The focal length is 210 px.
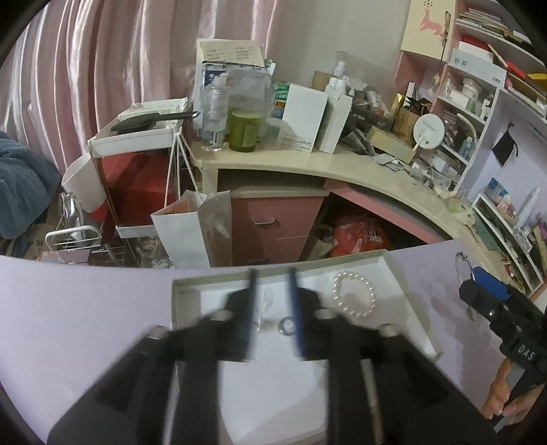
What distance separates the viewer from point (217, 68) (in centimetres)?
43.8

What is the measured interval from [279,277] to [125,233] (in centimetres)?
47.2

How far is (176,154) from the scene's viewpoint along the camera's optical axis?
0.39m

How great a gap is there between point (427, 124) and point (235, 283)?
964 millimetres

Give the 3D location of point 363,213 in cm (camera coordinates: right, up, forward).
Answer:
(41.5, 4.6, 89.9)

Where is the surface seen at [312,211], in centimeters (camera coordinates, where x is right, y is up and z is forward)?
(13.0, 4.1, 68.4)

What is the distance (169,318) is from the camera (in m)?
0.19

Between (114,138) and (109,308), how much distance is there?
326mm

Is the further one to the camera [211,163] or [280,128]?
[280,128]

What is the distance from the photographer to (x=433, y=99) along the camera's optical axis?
0.61 metres

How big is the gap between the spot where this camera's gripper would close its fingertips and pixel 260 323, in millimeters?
105

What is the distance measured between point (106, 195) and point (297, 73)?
81.3 centimetres

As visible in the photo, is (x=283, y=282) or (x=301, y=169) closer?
(x=283, y=282)

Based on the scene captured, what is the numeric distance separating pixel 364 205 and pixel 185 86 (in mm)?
746

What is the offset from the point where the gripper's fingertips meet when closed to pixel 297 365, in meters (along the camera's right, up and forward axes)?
(0.025, -0.109, 0.047)

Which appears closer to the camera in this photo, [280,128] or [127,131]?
[127,131]

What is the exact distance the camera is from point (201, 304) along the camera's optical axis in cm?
20.8

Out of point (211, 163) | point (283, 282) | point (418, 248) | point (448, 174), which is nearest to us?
point (283, 282)

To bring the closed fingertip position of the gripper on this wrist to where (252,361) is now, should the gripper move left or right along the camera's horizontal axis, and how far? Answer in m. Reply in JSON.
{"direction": "left", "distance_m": 0.020}

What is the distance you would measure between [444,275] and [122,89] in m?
1.09

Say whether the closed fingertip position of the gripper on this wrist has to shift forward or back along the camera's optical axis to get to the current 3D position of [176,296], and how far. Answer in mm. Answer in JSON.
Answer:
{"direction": "forward", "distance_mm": 60}

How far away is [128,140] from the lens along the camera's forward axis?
32.3 cm

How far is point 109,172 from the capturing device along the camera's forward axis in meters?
0.41

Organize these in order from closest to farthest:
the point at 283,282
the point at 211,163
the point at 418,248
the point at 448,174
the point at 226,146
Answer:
the point at 283,282 < the point at 418,248 < the point at 211,163 < the point at 226,146 < the point at 448,174

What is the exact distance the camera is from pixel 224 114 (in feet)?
1.42

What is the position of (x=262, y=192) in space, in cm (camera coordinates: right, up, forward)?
(-2.9, 8.4, 56.9)

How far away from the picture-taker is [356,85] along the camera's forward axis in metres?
0.66
